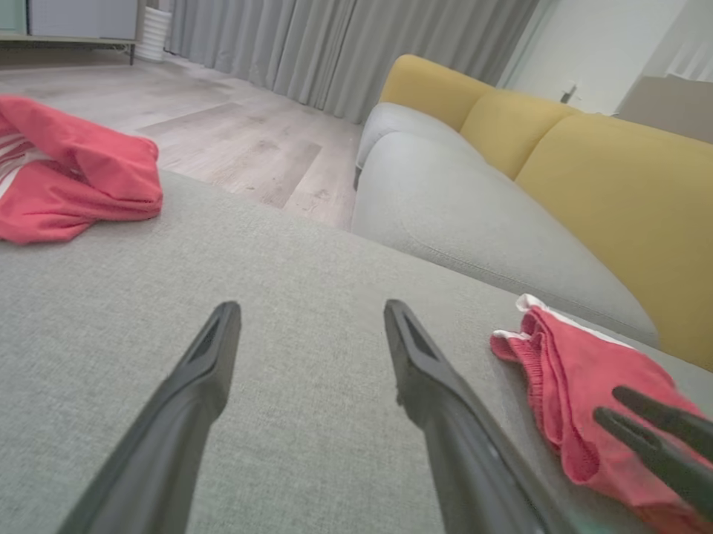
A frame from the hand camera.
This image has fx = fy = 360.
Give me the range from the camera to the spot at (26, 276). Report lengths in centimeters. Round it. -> 21 centimeters
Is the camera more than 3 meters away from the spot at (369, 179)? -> nope
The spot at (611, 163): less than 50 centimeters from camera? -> nope
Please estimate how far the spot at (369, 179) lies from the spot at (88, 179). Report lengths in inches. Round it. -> 39 inches
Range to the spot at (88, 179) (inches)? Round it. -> 11 inches
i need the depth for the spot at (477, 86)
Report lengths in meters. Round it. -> 2.62 meters
